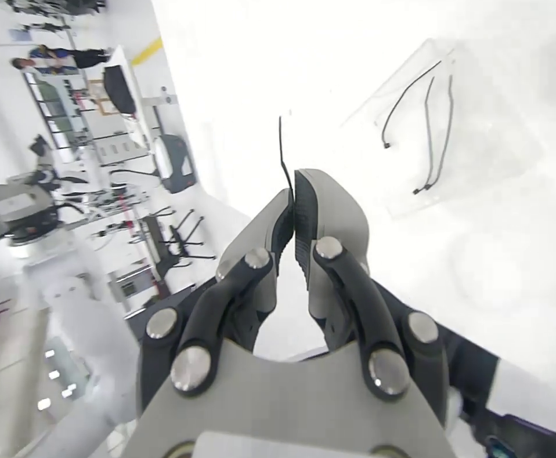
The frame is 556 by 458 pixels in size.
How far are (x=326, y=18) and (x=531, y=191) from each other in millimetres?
221

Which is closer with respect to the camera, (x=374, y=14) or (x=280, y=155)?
(x=374, y=14)

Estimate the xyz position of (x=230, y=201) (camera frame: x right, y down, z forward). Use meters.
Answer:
(-0.111, -0.072, 0.615)

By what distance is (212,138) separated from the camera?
562 millimetres

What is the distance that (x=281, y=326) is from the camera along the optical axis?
2661 mm

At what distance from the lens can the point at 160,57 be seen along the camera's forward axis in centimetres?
240.6

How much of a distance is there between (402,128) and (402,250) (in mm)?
123

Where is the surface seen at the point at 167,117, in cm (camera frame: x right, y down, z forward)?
(-133.7, -137.5, 301.5)

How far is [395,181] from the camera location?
23.5 cm

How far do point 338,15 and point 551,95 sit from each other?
0.17 meters

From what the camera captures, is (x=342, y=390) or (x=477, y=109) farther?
(x=477, y=109)

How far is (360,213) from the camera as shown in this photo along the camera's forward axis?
0.341 ft

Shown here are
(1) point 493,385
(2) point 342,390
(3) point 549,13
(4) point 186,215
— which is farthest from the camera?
(4) point 186,215

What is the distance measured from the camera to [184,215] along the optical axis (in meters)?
4.06

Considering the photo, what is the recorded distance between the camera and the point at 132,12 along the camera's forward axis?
2576 mm

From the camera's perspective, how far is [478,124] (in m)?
0.16

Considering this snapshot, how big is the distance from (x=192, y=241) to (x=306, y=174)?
421.7 centimetres
